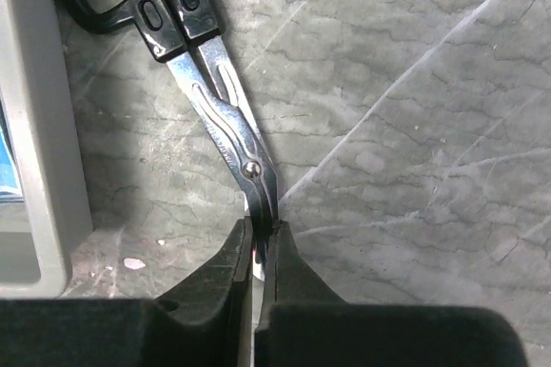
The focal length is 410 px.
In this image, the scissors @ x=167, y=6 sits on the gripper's left.
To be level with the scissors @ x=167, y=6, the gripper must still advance 1.6 inches.
